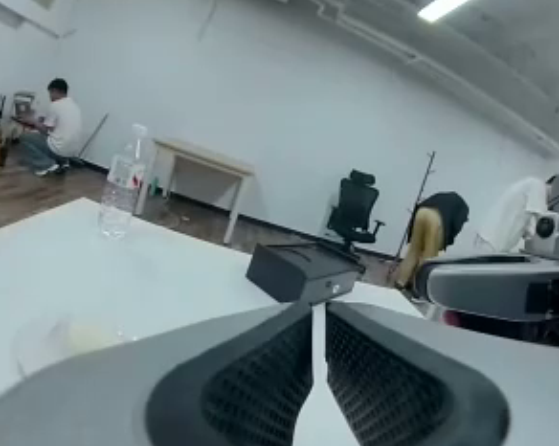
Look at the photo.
How far back from the lens is the surface at x=209, y=180?
(A) 625 centimetres
(B) 199 centimetres
(C) 112 centimetres
(D) 352 centimetres
D
Does the surface at x=343, y=6 fall at a range of less than 110 centimetres from the camera?
(A) Yes
(B) No
B
How far off is the surface at x=435, y=131 from the surface at x=343, y=6?
(A) 212 centimetres
(B) 122 centimetres
(C) 369 centimetres
A
Distance of the surface at x=437, y=83 from the lens?
(A) 519 centimetres
(B) 335 centimetres
B
Please tell me the depth of the surface at x=230, y=178 as seen from the camera.
(A) 1543 centimetres
(B) 739 centimetres
(C) 3223 centimetres
(D) 354 centimetres
D
Depth to the surface at x=469, y=98, please.
(A) 331 centimetres
(B) 187 centimetres
A
Where along the depth axis is the surface at x=435, y=131, counting from the camera?
(A) 166 centimetres
(B) 353 centimetres
B
